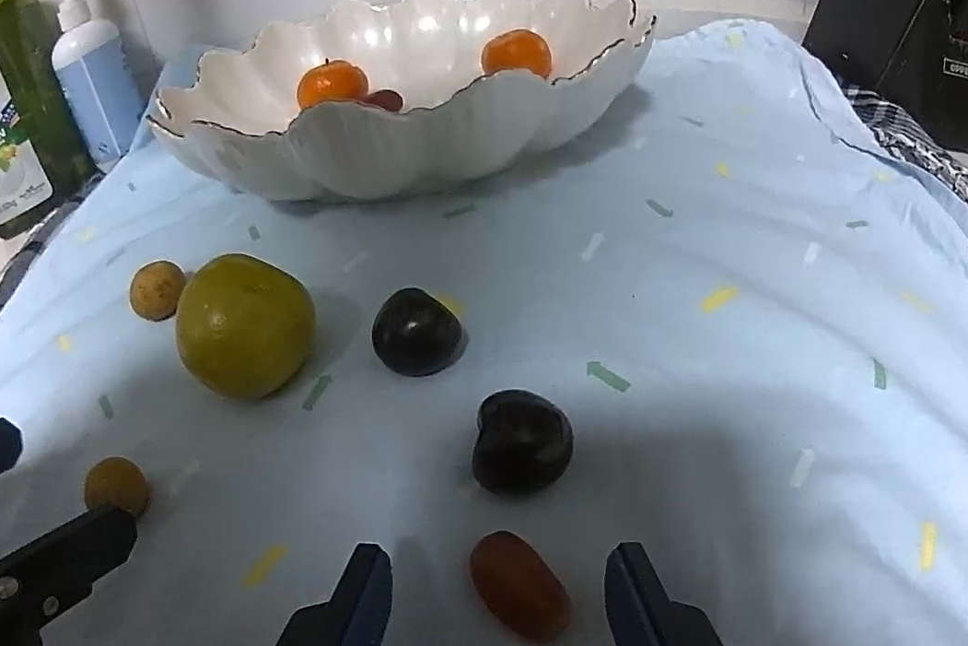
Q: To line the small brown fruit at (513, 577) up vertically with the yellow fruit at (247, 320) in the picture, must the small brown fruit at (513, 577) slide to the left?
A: yes
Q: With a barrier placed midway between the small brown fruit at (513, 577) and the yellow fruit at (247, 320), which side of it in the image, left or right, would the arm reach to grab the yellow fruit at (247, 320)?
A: left
